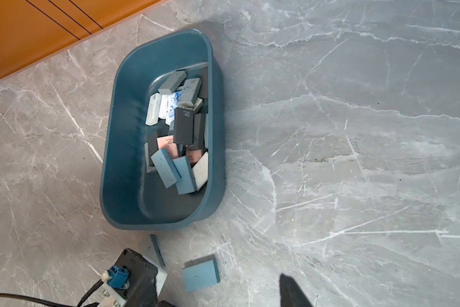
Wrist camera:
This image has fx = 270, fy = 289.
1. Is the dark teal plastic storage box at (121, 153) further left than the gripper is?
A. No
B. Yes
B. Yes
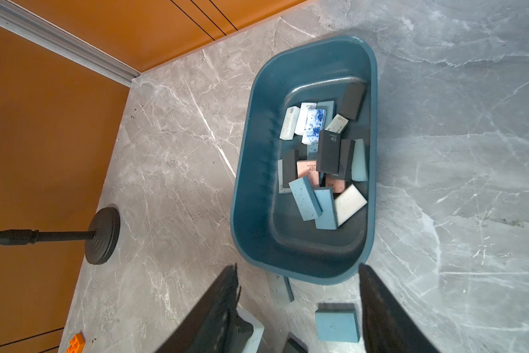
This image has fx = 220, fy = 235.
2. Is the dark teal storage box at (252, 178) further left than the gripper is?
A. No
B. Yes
B. Yes
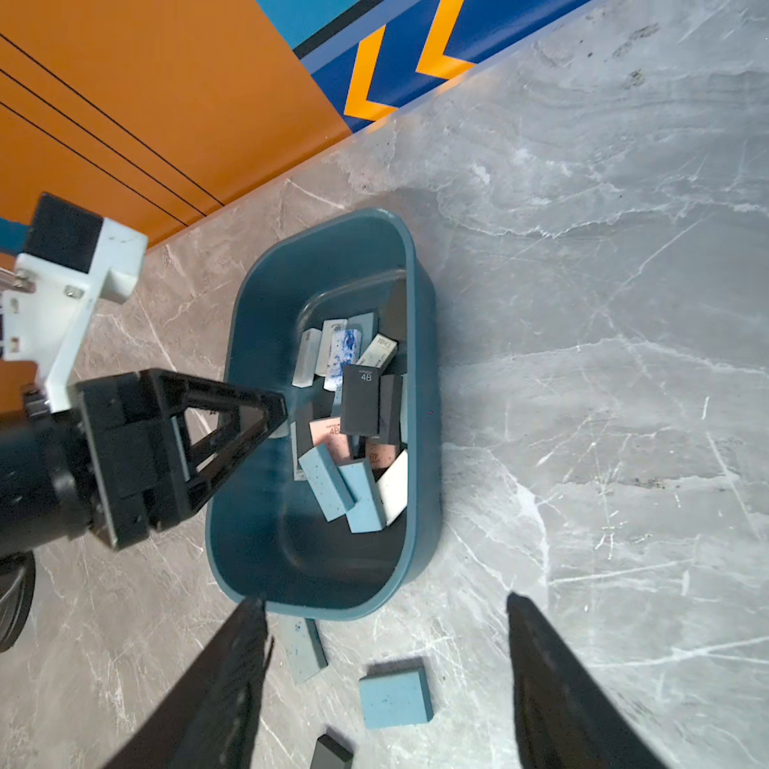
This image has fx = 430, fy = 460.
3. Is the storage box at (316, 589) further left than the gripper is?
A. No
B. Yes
B. Yes
